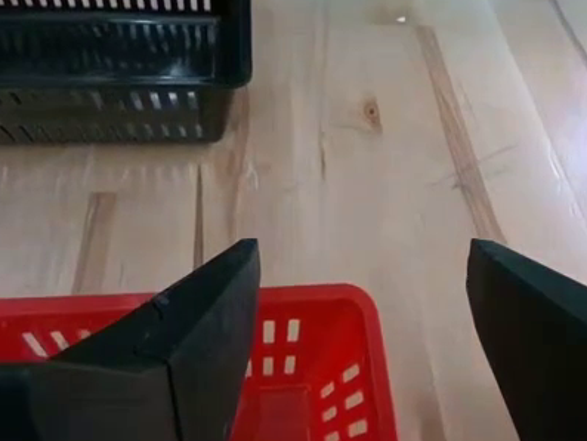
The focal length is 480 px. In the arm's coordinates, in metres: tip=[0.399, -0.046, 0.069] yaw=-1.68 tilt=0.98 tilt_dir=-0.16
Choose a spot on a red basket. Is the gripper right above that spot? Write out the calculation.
Red basket: pixel (299, 348)
Spot straight below the gripper: (358, 304)
Error right in the picture ≈ -0.015 m
Error up in the picture ≈ -0.004 m
Picture right, in the arm's axes = (cos(yaw), sin(yaw)) = (cos(-1.68), sin(-1.68)) = (-0.109, -0.994)
Picture up, in the arm's axes = (-sin(yaw), cos(yaw)) = (0.994, -0.109)
Move = error right · picture right + error up · picture up = -0.015 · (-0.109, -0.994) + (-0.004) · (0.994, -0.109) = (-0.002, 0.015) m
New position = tip + move = (0.399, -0.046) + (-0.002, 0.015) = (0.397, -0.031) m
Length of the move = √((-0.002)² + 0.015²) = 0.015 m
Lined up (within 0.02 m)? 0.015 < 0.02, so yes
